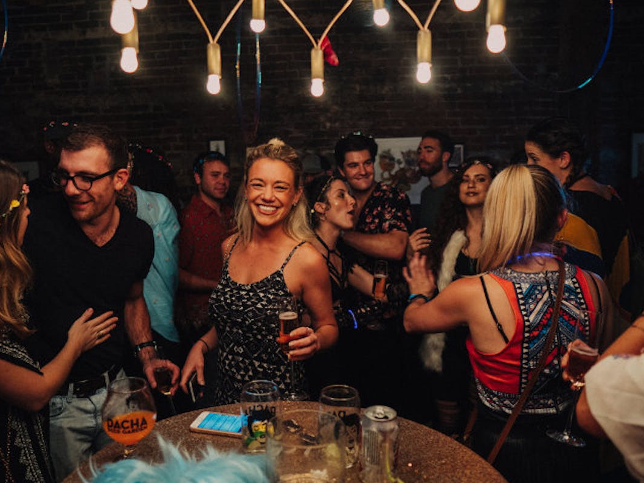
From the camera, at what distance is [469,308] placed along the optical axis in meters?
1.82

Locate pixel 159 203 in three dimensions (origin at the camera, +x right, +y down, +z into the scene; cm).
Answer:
(-103, -24, 327)

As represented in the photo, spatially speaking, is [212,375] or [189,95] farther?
[189,95]

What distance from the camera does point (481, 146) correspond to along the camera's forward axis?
5.73m

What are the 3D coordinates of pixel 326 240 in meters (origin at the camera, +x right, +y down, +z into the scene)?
(0.02, -0.01, 3.01)

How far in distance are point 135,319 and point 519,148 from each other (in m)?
4.64

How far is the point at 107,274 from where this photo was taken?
2.20 metres

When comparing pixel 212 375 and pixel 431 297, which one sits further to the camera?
pixel 212 375

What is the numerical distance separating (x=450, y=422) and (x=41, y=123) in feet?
17.5

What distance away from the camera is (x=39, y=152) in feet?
19.0

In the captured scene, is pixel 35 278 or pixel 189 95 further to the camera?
pixel 189 95

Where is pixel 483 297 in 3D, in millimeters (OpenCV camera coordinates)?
(545, 188, 1780)

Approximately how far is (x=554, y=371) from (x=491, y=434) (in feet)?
1.00

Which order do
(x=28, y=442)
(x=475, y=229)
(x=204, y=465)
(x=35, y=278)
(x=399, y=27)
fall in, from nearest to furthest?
(x=204, y=465) → (x=28, y=442) → (x=35, y=278) → (x=475, y=229) → (x=399, y=27)

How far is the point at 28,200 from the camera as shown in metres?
2.18

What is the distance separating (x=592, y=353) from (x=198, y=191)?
3189mm

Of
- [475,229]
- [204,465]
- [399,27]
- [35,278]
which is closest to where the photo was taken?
[204,465]

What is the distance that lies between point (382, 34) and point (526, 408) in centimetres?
475

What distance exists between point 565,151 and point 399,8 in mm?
3253

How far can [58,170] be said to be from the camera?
6.94ft

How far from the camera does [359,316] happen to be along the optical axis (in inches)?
118

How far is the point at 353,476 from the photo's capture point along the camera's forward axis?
1.33 metres

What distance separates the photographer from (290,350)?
1.88 meters
